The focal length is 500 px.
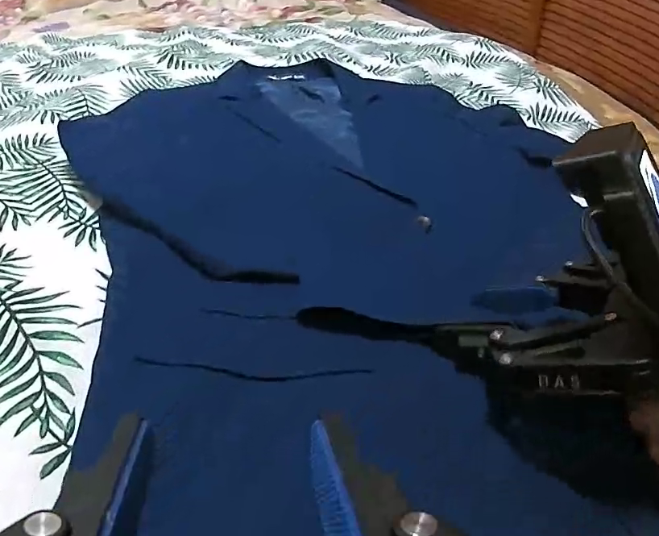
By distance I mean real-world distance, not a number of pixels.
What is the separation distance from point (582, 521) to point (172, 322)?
24.1cm

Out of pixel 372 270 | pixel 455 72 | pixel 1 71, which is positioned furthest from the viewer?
pixel 455 72

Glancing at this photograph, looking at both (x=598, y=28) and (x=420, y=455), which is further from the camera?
(x=598, y=28)

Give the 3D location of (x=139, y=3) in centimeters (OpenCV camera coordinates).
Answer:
(-51.1, -78.3, 121.5)

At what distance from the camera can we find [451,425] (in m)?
0.238

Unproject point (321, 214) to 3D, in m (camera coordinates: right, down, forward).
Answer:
(-0.005, -0.041, 0.385)

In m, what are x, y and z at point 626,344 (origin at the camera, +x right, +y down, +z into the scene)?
(0.133, 0.030, 0.189)

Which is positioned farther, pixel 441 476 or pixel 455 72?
pixel 455 72

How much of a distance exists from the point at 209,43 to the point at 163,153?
51.9 cm

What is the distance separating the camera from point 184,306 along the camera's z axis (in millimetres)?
271

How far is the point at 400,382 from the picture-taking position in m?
0.258

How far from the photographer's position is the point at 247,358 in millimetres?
251

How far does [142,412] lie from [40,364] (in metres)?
0.080

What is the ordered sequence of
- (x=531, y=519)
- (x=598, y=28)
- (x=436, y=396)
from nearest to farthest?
(x=531, y=519), (x=436, y=396), (x=598, y=28)

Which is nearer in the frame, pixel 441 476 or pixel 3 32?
pixel 441 476

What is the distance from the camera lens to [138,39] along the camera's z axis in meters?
0.826

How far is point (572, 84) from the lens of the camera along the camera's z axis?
0.792 metres

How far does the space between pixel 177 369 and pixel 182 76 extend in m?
0.559

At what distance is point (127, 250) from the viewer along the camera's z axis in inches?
12.02

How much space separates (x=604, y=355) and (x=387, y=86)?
548 mm

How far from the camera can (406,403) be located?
9.71 inches

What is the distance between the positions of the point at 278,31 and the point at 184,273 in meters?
0.847

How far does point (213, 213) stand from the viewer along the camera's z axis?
0.359m
